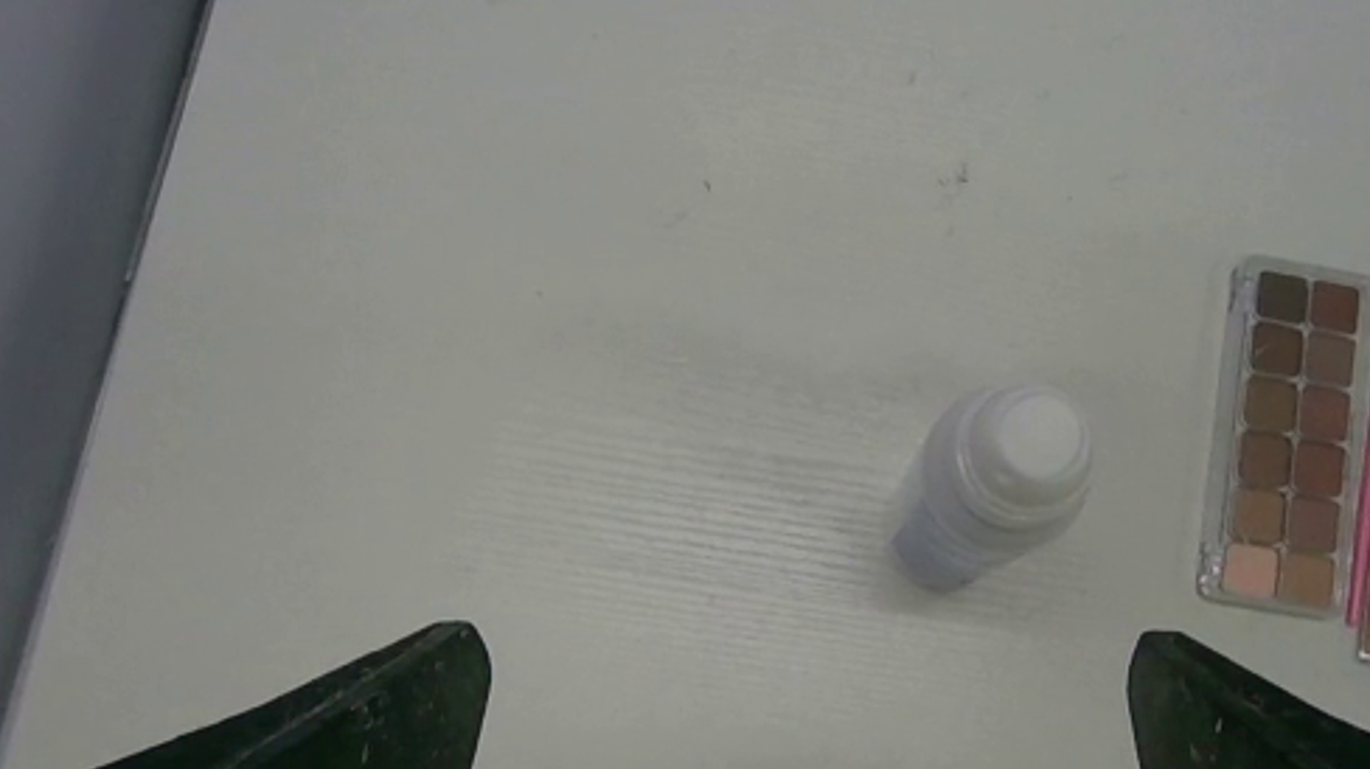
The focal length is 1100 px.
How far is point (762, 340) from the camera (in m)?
0.399
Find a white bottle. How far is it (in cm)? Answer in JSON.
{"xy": [1000, 478], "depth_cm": 24.4}
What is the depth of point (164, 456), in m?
0.380
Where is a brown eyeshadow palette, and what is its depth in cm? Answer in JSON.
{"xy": [1304, 324], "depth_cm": 41.0}
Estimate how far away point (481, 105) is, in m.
0.406
